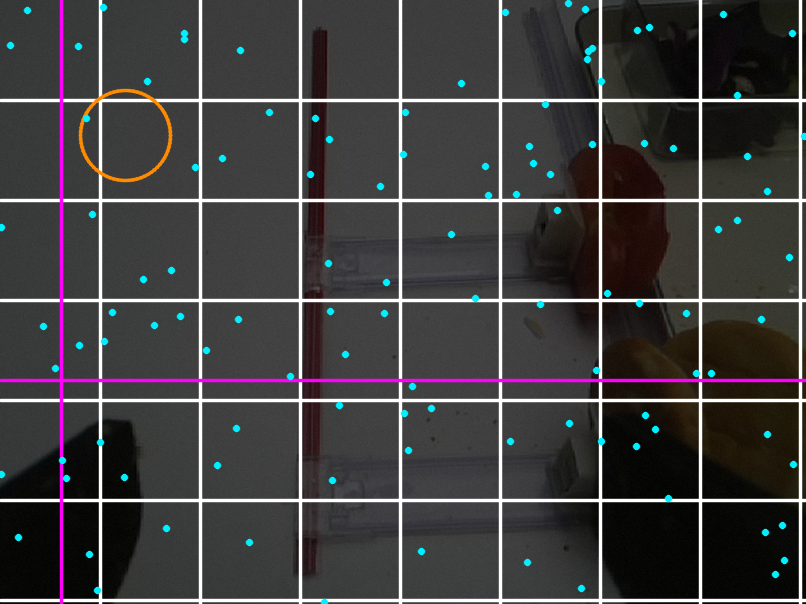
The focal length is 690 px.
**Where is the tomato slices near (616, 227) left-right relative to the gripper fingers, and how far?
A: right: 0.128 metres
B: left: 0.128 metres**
A: right: 0.128 metres

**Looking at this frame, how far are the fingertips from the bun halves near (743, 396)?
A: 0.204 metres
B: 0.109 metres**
A: 0.204 metres

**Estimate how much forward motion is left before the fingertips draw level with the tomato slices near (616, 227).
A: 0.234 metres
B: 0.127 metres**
A: 0.234 metres

